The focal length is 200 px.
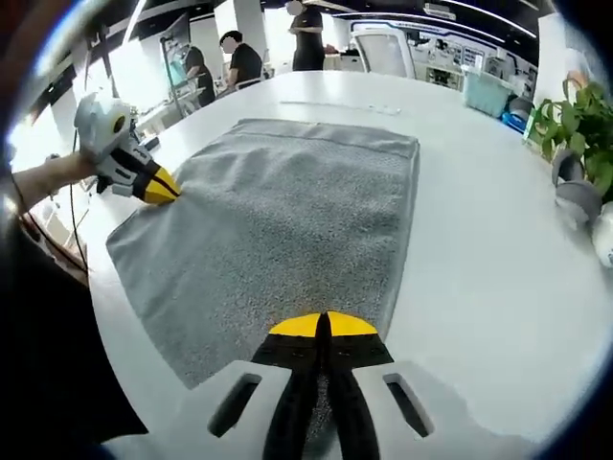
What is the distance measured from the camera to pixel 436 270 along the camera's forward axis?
0.428 feet

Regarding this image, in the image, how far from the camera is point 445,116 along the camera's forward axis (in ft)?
1.104

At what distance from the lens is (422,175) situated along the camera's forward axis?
20.1 centimetres

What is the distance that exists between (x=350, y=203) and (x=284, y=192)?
65mm

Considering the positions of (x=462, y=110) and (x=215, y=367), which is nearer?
(x=215, y=367)

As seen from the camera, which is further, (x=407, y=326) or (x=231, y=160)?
(x=231, y=160)

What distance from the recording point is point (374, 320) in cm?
11.4

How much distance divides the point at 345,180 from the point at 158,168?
0.247m

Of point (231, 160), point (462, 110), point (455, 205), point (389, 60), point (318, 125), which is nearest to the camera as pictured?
point (455, 205)

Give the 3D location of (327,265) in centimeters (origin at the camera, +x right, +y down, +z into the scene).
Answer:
(0.7, 3.0, 14.2)

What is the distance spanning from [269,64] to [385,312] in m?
3.716

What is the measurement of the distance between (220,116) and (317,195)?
461 mm

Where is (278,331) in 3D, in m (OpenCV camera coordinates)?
(-0.018, 0.051, 0.085)

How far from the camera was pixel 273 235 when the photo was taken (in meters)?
0.164

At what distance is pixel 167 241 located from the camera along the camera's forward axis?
0.566 ft

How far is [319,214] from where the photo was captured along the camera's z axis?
17.4 cm

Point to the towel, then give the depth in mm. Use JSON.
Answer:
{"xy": [286, 220], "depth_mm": 173}

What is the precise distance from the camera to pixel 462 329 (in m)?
0.098
